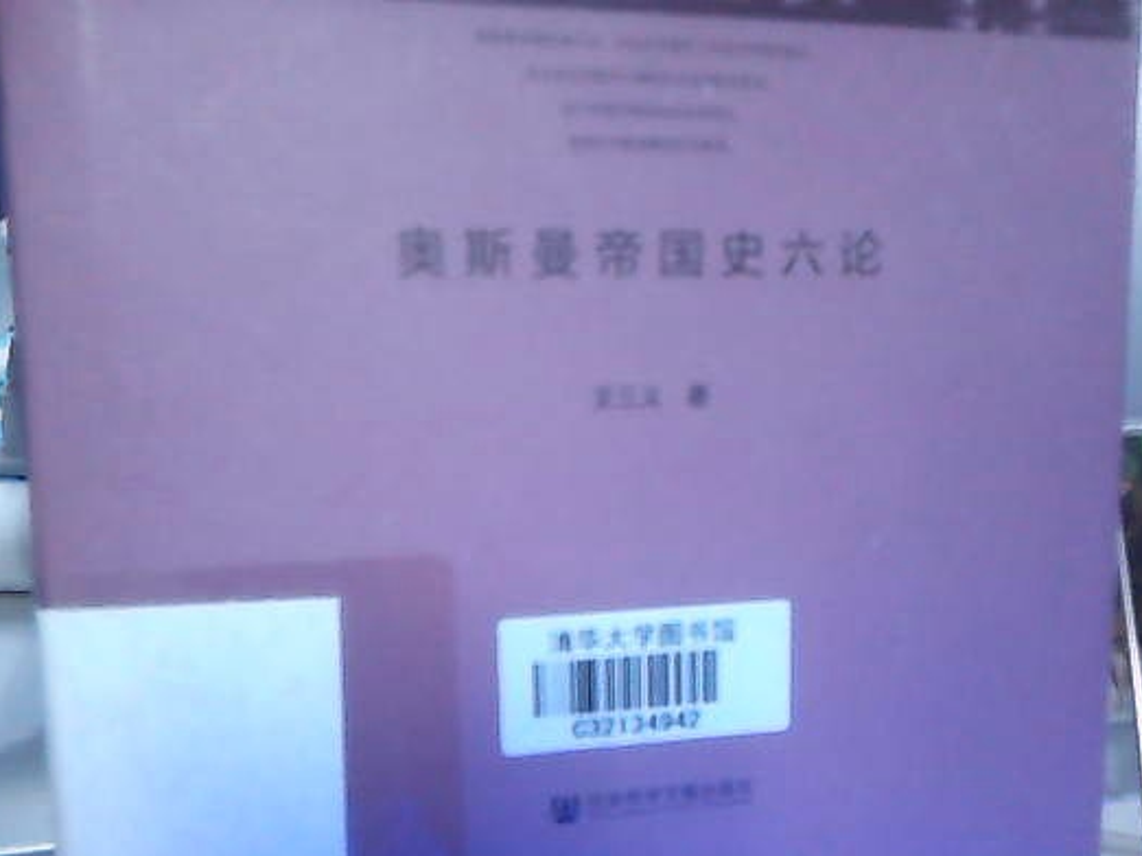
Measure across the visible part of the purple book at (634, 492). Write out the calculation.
Physical span ≈ 14.8 cm
Edge pixels: (33, 492), (1116, 492)
Span in pixels = 1116 − 33 = 1083 px
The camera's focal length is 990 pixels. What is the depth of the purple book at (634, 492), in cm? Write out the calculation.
Distance from the camera = focal length × physical span ÷ span in pixels = 990 × 14.8 ÷ 1083 = 13.5 cm
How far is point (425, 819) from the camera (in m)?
0.13
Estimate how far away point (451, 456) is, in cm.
12.4
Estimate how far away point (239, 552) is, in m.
0.12
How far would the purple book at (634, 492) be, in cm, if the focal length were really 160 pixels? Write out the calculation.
Distance from the camera = focal length × physical span ÷ span in pixels = 160 × 14.8 ÷ 1083 = 2.2 cm
